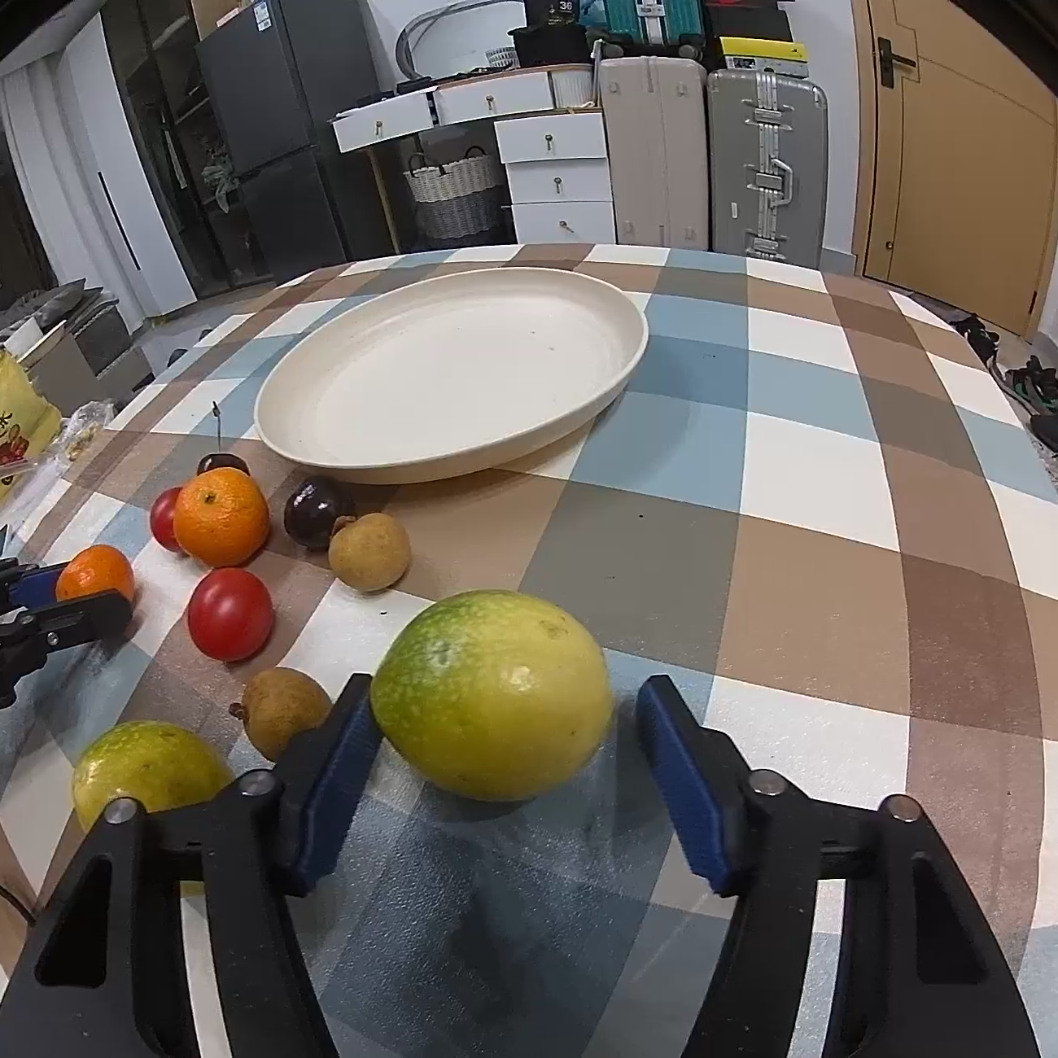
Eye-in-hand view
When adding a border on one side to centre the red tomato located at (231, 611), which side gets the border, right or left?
Left.
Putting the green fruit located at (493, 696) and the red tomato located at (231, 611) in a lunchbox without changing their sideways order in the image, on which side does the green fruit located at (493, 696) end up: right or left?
Right.
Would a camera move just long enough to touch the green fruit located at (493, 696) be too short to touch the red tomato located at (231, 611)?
Yes.
